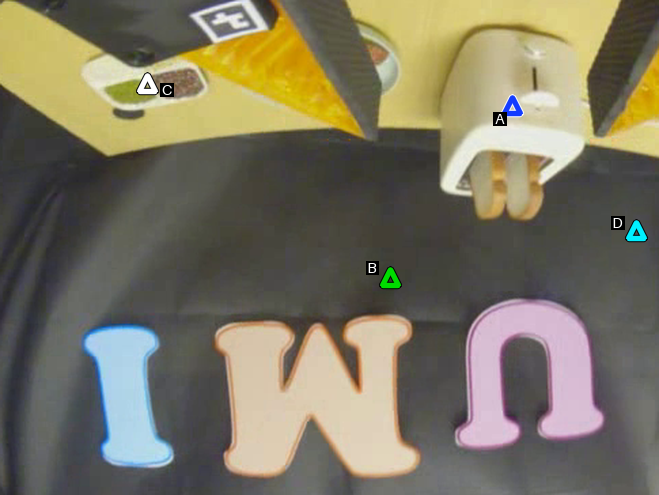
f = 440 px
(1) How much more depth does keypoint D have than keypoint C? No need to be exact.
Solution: Approximately 0.21 m.
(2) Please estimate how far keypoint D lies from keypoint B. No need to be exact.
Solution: Approximately 0.51 m.
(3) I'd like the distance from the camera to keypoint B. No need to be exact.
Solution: Approximately 0.76 m.
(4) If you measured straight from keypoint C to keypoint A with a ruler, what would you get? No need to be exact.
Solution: Approximately 0.46 m.
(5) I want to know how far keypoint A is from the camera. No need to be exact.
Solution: Approximately 0.38 m.
